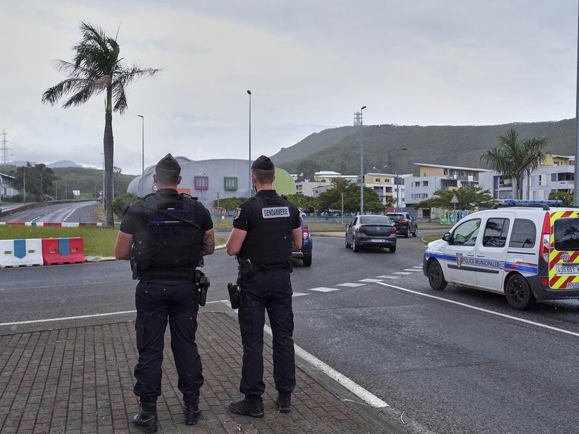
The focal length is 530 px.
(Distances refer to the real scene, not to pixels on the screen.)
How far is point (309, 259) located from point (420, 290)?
5.67 meters

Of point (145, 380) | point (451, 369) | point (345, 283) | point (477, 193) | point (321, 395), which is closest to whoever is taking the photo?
point (145, 380)

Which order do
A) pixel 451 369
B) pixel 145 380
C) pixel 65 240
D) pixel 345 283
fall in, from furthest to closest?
1. pixel 65 240
2. pixel 345 283
3. pixel 451 369
4. pixel 145 380

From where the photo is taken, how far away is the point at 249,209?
4.26 m

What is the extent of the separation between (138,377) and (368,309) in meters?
5.88

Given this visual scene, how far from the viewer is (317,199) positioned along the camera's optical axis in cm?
7276

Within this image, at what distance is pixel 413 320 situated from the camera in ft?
26.9

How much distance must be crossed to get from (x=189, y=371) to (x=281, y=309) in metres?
0.86

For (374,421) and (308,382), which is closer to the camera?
(374,421)

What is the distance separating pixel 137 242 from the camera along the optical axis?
3.94 metres

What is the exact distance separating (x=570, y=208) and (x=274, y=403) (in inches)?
272

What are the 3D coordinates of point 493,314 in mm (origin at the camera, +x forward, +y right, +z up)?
(8648, 3307, -1584)

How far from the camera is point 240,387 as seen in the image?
419cm

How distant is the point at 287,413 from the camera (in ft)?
13.7

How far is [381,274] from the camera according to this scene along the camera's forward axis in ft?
47.3

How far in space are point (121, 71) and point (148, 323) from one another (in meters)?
28.0

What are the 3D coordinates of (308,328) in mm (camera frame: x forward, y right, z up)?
(7615, 271, -1596)

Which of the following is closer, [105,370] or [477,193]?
[105,370]

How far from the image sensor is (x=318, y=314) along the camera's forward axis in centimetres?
869

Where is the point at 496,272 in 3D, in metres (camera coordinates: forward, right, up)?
(9.56, 3.71, -1.00)

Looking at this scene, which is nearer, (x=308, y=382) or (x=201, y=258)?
(x=201, y=258)

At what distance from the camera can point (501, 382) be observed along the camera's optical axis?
524 cm

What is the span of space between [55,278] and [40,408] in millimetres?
9916
